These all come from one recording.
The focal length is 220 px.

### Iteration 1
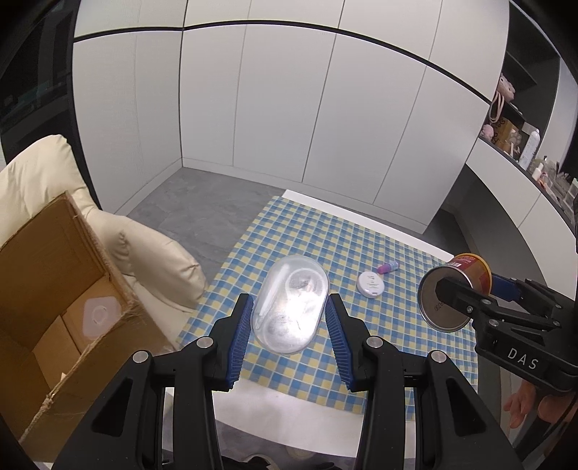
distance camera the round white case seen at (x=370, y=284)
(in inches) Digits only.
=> 16
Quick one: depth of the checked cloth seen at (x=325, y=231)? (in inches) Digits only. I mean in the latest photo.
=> 20
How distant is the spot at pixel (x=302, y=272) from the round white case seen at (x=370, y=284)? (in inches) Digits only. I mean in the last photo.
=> 13

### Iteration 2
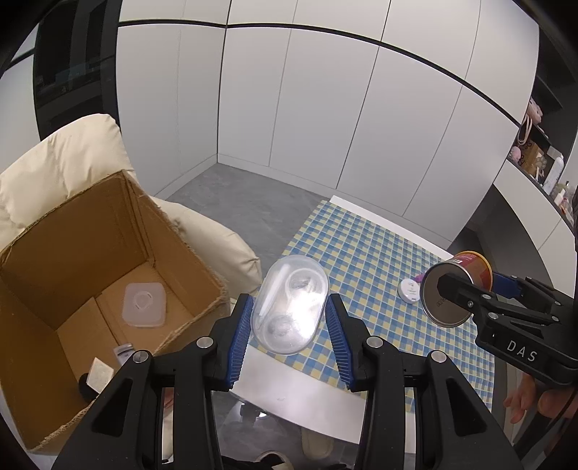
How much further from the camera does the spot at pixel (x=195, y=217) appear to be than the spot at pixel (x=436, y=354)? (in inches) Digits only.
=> 12
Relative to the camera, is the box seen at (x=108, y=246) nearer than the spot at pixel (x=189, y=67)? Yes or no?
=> Yes
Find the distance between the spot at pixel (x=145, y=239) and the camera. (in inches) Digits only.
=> 14
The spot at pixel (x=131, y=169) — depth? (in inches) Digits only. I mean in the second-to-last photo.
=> 38

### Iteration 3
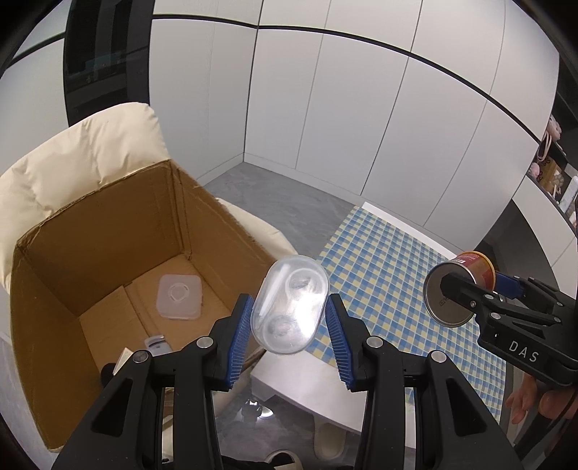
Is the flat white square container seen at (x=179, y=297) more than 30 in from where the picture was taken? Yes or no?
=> No
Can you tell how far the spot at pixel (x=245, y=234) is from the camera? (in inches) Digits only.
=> 9
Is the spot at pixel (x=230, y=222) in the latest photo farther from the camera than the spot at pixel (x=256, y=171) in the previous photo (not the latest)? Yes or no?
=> No
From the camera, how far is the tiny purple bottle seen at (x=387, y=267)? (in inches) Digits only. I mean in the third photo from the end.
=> 17
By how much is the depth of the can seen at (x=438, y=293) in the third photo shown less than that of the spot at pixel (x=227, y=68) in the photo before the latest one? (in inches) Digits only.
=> 35
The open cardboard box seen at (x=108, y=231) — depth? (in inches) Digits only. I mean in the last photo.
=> 11
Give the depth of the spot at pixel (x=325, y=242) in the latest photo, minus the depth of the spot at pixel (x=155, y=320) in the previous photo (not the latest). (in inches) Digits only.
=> 33
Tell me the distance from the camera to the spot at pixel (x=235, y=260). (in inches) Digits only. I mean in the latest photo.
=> 11
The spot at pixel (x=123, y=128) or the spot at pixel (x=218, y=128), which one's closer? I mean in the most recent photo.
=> spot at pixel (x=123, y=128)
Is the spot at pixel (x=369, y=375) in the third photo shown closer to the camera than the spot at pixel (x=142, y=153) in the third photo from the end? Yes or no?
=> Yes
